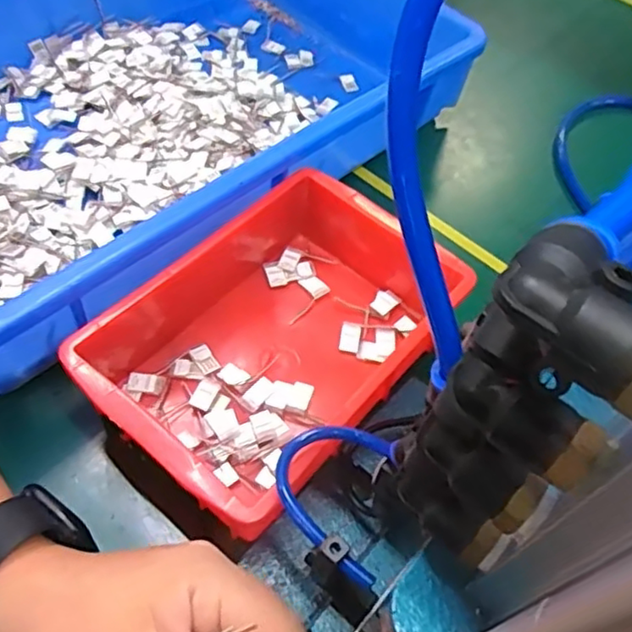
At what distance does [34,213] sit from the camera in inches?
16.33

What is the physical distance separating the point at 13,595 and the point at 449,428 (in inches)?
7.85

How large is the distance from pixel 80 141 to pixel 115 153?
3.1 centimetres

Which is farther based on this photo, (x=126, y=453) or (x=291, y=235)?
(x=291, y=235)

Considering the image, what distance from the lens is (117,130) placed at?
0.471 meters

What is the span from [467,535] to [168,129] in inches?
16.17

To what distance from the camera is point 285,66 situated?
0.555 m

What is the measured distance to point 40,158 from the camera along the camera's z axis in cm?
45.2

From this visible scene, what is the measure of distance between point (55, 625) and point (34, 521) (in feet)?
0.156

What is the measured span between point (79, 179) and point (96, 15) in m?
0.199

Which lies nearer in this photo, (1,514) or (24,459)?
(1,514)

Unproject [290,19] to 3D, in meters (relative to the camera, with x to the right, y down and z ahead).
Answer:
(-0.025, -0.282, 0.597)

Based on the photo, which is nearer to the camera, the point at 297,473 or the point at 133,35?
the point at 297,473

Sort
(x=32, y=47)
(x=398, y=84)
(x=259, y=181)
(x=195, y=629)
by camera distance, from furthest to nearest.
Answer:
(x=32, y=47)
(x=259, y=181)
(x=195, y=629)
(x=398, y=84)

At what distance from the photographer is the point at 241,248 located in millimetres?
406

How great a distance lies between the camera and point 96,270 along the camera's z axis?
32.0 centimetres

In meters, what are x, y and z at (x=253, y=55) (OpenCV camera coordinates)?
(-0.056, -0.233, 0.559)

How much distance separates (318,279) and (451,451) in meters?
0.293

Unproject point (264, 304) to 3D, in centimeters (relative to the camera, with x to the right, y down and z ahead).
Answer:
(-3.3, -0.7, 40.3)

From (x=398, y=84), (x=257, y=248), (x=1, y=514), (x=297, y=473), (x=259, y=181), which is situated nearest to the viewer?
(x=398, y=84)

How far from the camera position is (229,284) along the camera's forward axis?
0.404 metres

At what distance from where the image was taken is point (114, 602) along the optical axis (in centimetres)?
22.8

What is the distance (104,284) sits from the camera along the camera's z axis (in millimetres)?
328
